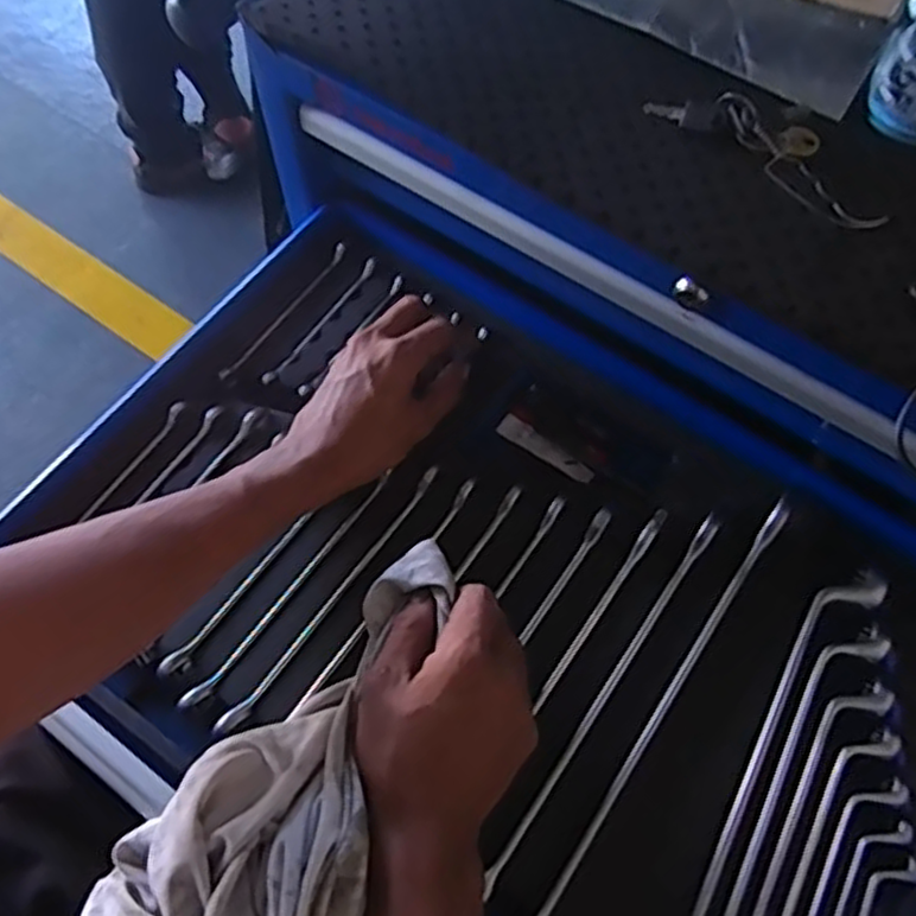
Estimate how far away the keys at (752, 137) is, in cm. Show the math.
Edges: (684, 101), (889, 221)
Actual size parallel to the image plane ≈ 13.9 cm
Size in pixels = sqrt((889 - 684)^2 + (221 - 101)^2) = 238 px
Focal length ≈ 810 px
Distance = focal length * actual size / size in pixels = 810 * 13.9 / 238 = 47.3 cm
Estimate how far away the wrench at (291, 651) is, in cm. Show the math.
Edges: (438, 469), (215, 736)
Actual size parallel to the image plane ≈ 22.0 cm
Size in pixels = sqrt((438 - 215)^2 + (736 - 469)^2) = 348 px
Distance = focal length * actual size / size in pixels = 810 * 22.0 / 348 = 51.2 cm
